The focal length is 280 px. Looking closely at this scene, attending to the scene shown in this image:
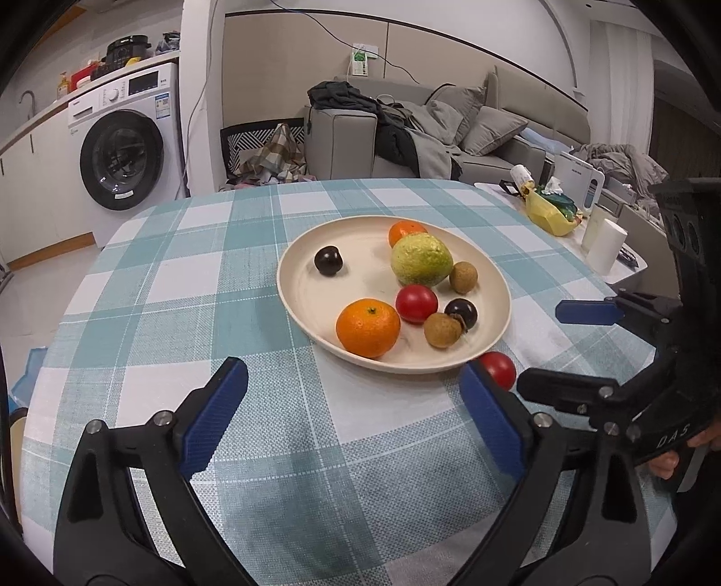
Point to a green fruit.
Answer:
[422, 259]

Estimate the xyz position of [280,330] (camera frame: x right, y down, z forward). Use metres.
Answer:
(-0.060, 0.039, 0.223)

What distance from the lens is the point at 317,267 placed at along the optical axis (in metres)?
0.273

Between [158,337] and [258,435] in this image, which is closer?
[258,435]

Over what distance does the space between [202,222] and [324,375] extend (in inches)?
12.18

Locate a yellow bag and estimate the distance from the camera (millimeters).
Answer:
[548, 211], 644 millimeters

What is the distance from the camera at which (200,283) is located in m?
0.258

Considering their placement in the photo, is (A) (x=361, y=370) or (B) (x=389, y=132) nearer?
(A) (x=361, y=370)

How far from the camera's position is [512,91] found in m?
1.614

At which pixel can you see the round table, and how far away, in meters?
(180,279), 0.260 meters

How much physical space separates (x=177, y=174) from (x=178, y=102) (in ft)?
1.217

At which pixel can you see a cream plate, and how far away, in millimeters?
(305, 288), 258 millimeters

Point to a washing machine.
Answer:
[123, 135]

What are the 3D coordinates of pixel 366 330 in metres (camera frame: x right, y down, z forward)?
(0.009, 0.031, 0.183)

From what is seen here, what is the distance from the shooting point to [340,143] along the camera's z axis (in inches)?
42.58

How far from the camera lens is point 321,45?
1.225 meters

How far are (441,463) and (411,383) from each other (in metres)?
0.065

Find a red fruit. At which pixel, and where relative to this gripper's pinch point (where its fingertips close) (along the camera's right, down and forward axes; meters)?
(416, 303), offset (0.051, -0.019, 0.087)

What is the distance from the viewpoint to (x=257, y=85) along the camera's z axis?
1286 mm

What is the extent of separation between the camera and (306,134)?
58.68 inches

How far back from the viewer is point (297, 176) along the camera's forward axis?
151.4cm

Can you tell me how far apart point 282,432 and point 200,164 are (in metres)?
1.326

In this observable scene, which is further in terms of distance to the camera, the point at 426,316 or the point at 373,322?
the point at 426,316
